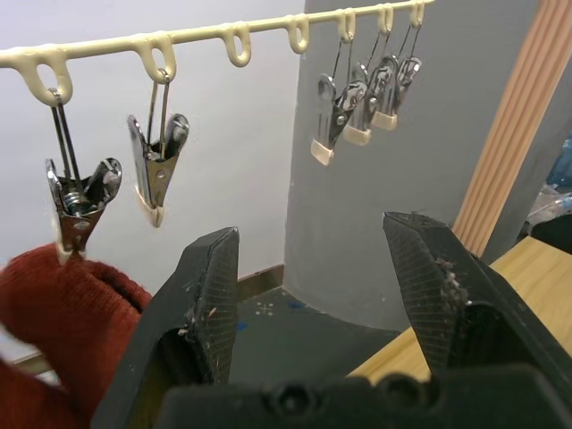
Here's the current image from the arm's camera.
So how far away from us is the point at column 553, row 69 in this picture (metres)? Answer: 0.35
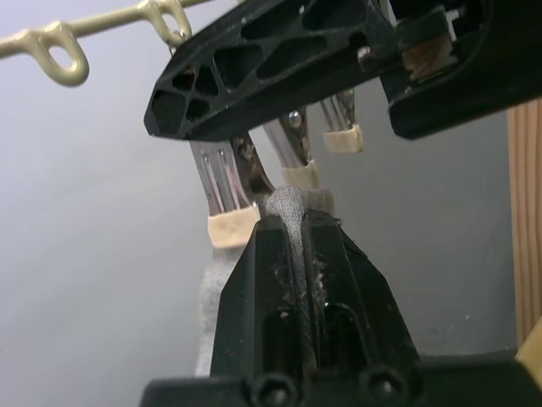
So how far away from us is the grey sock near column 284, row 205 in this picture (metres)? Answer: 0.11
